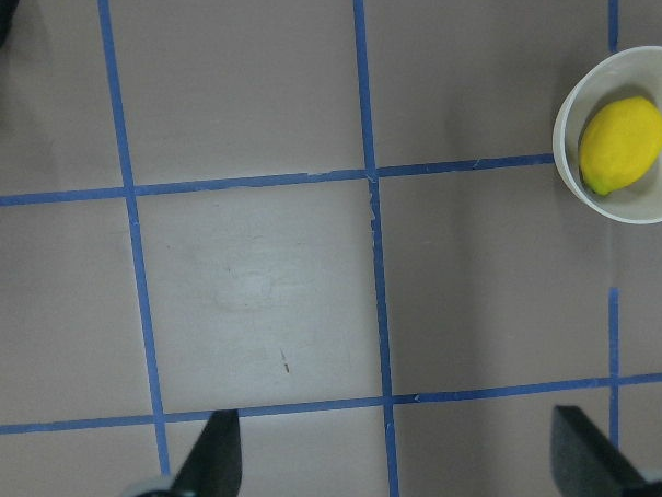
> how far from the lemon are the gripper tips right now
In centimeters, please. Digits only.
38.9
